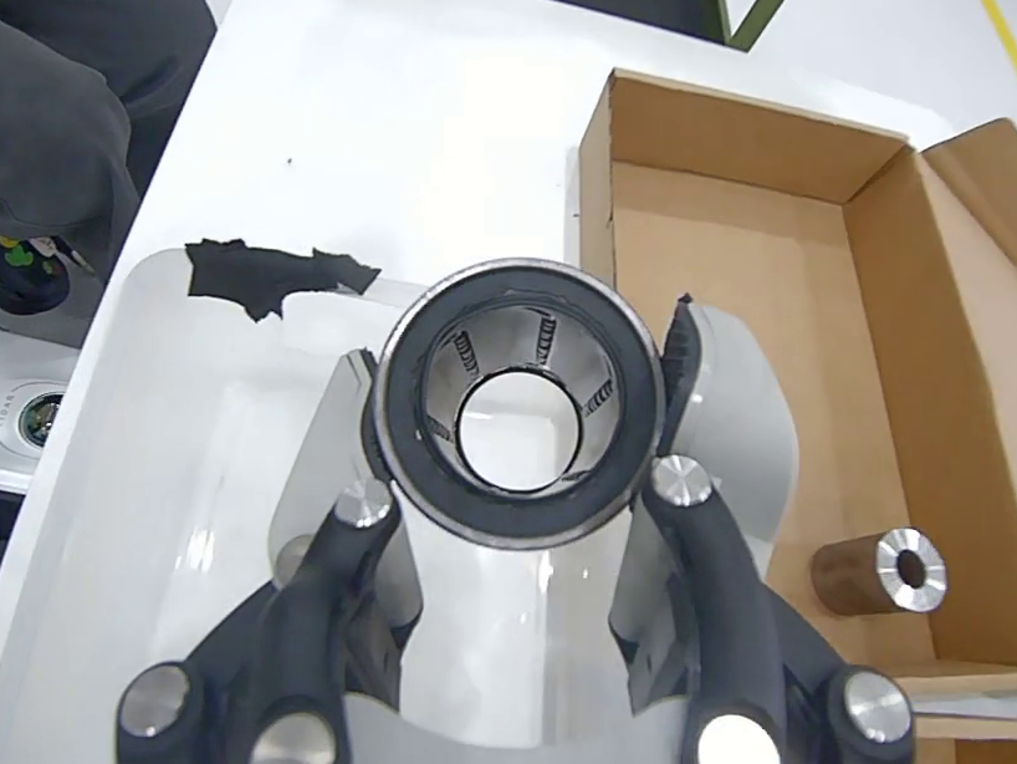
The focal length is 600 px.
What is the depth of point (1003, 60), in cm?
188.5
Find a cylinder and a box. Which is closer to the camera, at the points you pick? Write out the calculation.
Cylinder: pixel (892, 569), depth ~ 27.3 cm
Box: pixel (914, 300), depth ~ 36.6 cm
Depths: 27.3 < 36.6
Answer: cylinder
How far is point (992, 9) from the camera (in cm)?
203.3
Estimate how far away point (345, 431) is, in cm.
10.5
